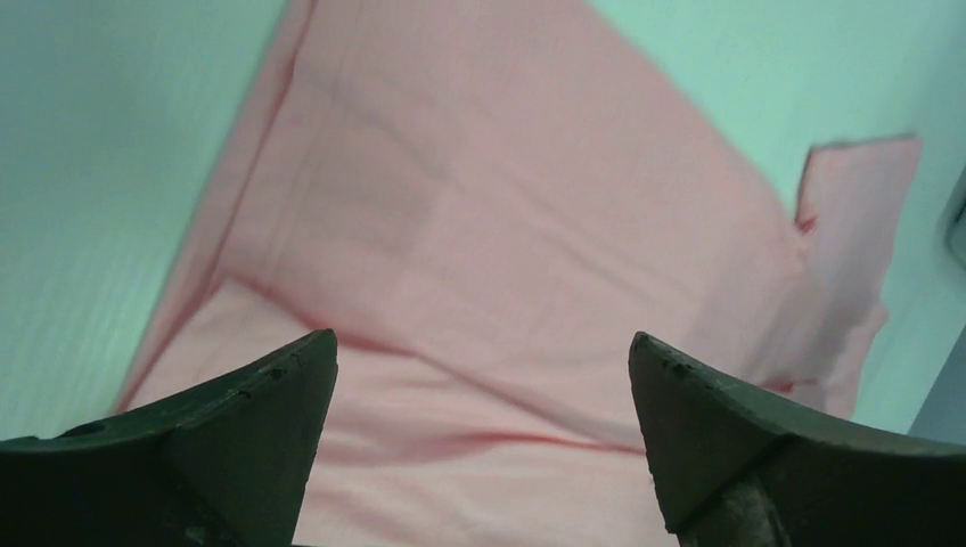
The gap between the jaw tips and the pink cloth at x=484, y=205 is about 12.0 cm.
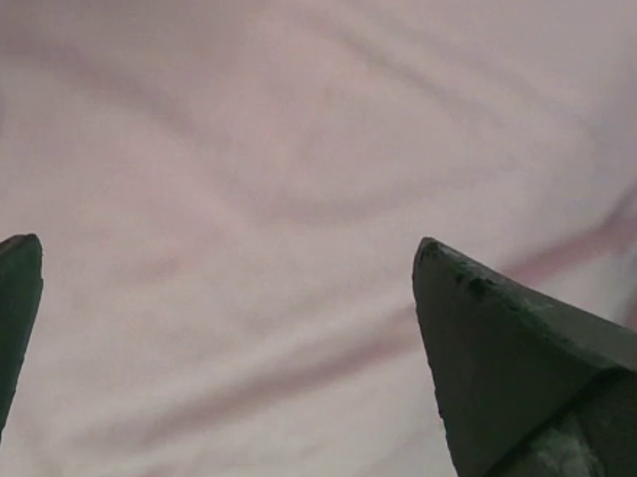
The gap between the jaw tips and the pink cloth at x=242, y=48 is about 7.5 cm.
